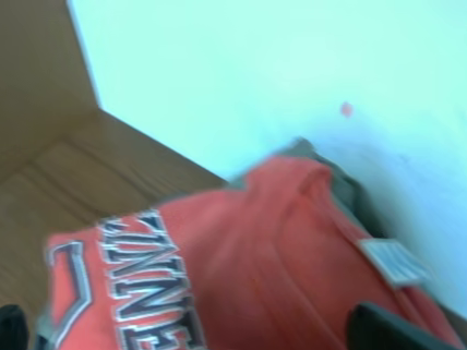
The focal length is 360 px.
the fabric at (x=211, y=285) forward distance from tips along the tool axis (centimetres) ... 10
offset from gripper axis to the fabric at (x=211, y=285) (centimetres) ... right 1 / down 7
